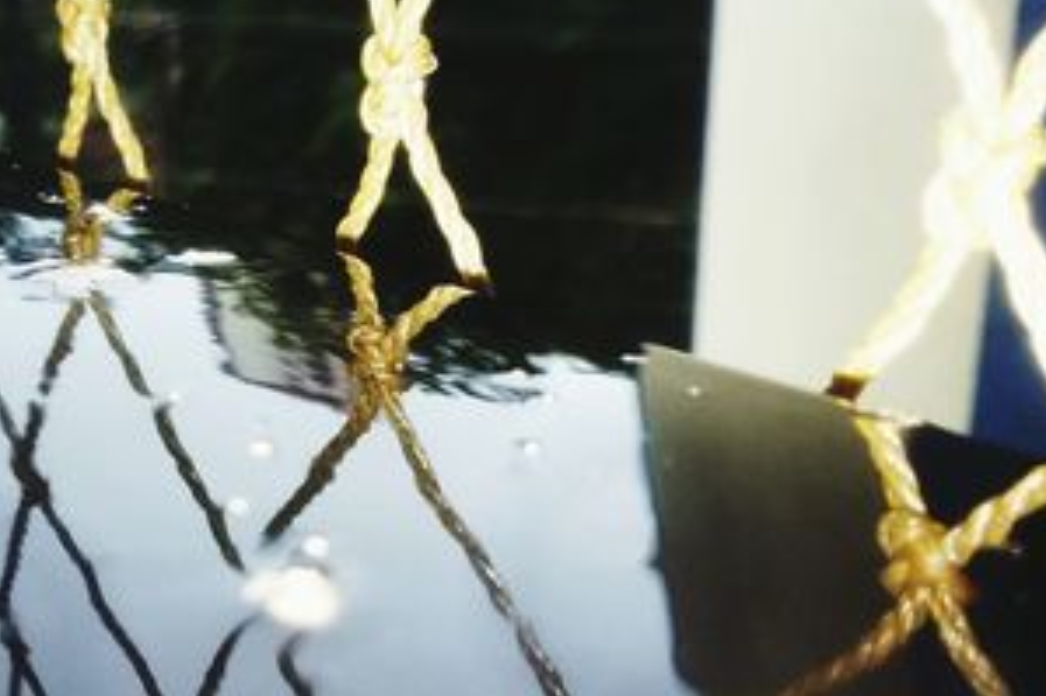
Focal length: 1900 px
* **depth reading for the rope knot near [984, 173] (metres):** 0.255
